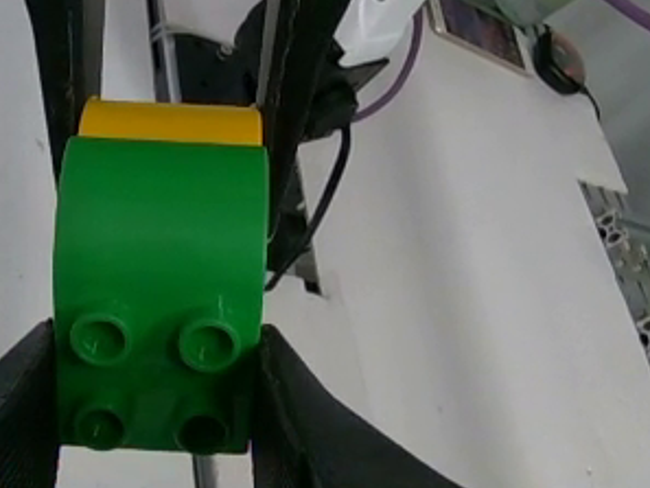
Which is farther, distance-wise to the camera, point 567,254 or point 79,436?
point 567,254

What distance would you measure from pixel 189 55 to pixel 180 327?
549mm

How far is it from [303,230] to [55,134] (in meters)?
0.499

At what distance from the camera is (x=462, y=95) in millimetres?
894

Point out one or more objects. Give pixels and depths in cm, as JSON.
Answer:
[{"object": "green brick", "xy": [154, 259], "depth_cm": 12.5}]

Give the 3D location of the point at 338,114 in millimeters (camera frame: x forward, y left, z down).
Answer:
(542, -7, -81)

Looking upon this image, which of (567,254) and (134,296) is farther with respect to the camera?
(567,254)

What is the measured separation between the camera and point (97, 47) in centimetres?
15.8

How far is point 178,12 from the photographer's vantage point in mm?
671

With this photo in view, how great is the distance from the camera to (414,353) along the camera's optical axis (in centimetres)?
67.1

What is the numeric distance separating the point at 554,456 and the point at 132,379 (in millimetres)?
628

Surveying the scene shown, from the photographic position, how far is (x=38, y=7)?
0.456ft

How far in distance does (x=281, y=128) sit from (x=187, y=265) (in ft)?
0.142

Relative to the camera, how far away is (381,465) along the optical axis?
0.088 meters

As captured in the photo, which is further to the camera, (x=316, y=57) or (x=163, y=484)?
(x=163, y=484)

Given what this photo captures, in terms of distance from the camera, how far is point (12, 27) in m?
0.564

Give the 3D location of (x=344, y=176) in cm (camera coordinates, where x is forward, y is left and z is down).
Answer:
(71.9, -1.4, -5.6)

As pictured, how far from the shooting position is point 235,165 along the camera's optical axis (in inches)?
5.25
